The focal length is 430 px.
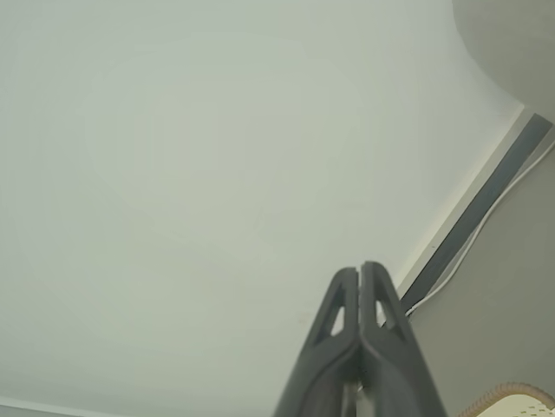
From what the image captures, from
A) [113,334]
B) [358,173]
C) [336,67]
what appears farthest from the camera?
[113,334]

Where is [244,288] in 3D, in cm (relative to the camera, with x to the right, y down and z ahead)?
(-6.5, 15.3, 83.5)

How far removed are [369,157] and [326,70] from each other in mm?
159

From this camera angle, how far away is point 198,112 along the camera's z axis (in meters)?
0.657

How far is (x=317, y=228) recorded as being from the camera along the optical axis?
0.775 metres

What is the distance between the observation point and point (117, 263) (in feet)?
2.576

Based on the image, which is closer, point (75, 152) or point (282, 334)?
point (75, 152)

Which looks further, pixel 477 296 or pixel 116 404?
pixel 116 404

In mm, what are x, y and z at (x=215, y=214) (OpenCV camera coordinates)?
(-103, 9, 746)

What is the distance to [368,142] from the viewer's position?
0.693 meters

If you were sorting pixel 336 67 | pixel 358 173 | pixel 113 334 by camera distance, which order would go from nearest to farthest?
1. pixel 336 67
2. pixel 358 173
3. pixel 113 334

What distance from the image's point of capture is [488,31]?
0.354 metres

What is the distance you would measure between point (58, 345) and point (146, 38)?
1.981 feet

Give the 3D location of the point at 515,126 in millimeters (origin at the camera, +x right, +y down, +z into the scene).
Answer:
(404, -144, 682)

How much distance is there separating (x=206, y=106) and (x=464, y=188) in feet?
1.517

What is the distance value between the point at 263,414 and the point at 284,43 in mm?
838

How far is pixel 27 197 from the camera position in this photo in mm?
713

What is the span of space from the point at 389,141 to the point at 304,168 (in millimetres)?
148

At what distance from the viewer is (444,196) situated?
0.755 meters

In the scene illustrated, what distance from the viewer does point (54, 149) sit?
67.6 centimetres

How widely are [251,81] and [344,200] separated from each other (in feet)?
0.818

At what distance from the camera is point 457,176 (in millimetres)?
736

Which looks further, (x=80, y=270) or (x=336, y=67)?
(x=80, y=270)
